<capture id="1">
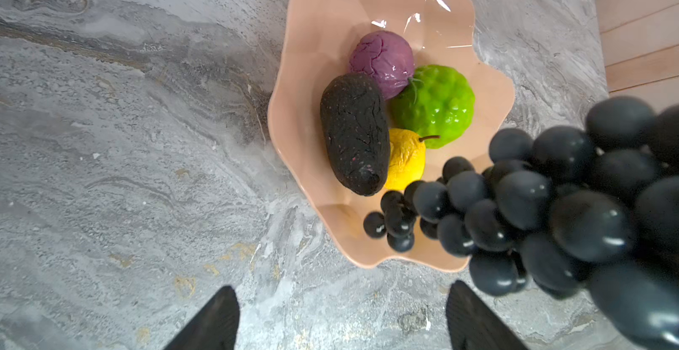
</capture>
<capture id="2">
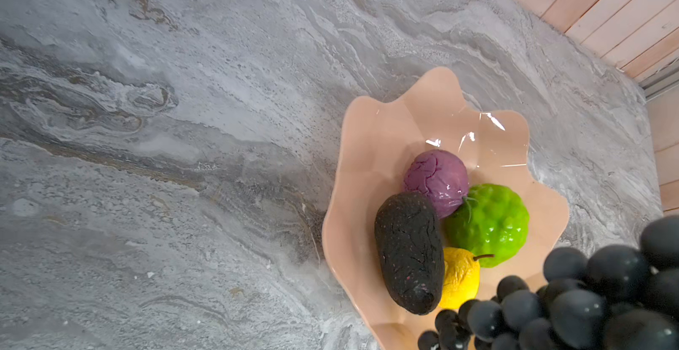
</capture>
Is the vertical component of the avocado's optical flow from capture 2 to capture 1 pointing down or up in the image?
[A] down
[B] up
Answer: [B] up
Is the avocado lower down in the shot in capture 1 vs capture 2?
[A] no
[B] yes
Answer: [A] no
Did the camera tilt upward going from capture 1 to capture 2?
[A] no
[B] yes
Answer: [B] yes
